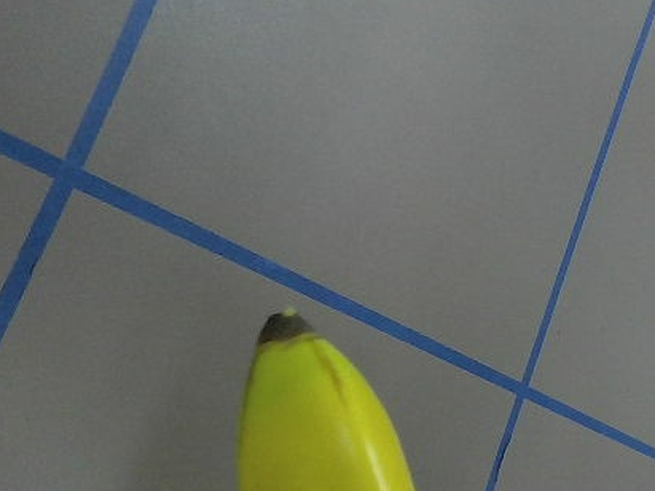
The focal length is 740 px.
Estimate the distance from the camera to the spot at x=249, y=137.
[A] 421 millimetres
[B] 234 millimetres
A
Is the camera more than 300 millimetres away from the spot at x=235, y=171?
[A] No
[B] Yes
B
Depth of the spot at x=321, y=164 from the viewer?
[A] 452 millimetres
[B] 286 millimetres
A
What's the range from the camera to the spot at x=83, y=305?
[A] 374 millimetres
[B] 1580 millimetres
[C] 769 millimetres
A
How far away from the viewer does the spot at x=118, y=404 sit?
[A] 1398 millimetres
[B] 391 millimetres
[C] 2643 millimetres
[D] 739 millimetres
B
